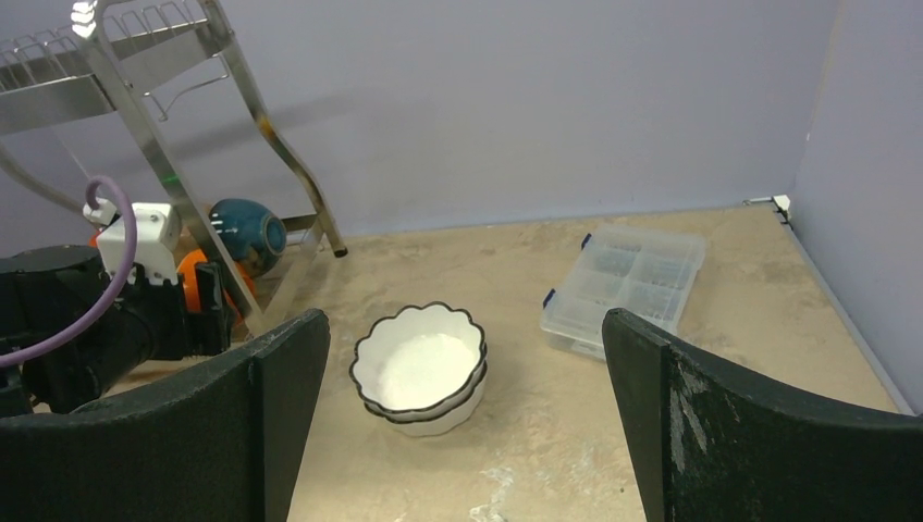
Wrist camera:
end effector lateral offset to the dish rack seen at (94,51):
29.4 centimeters to the left
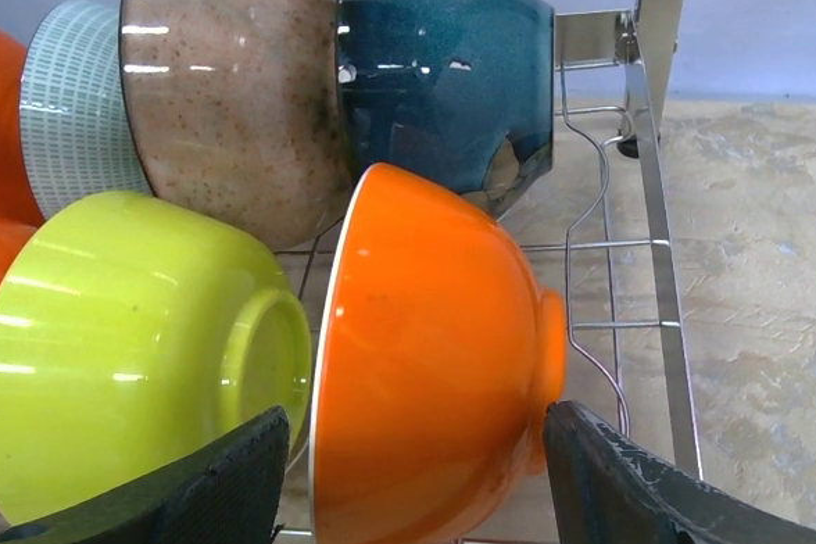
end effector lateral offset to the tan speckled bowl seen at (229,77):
6.6 centimeters to the left
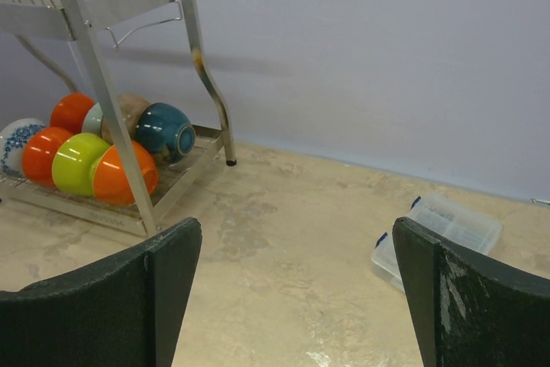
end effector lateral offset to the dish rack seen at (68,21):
22.2 centimeters to the left
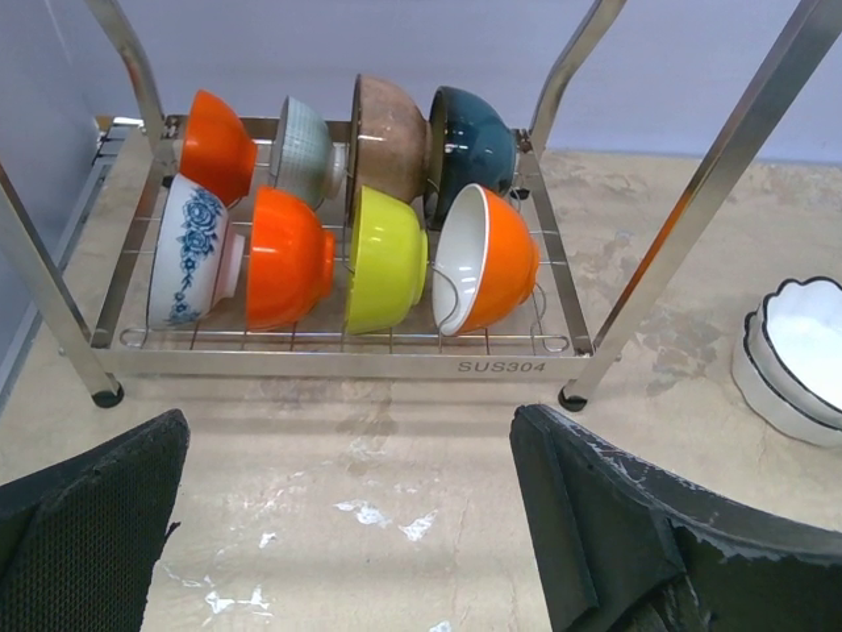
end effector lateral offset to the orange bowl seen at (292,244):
5.9 centimeters to the left
